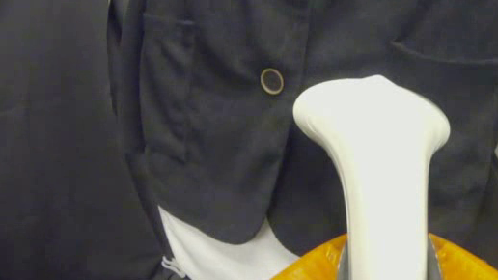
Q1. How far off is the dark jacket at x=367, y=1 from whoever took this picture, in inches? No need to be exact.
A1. Around 8 in.

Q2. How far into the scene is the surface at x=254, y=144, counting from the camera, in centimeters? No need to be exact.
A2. Its depth is about 27 cm.

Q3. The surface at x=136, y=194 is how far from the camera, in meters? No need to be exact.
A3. I'd say 1.17 m.

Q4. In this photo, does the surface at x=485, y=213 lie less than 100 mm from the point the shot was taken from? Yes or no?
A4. no

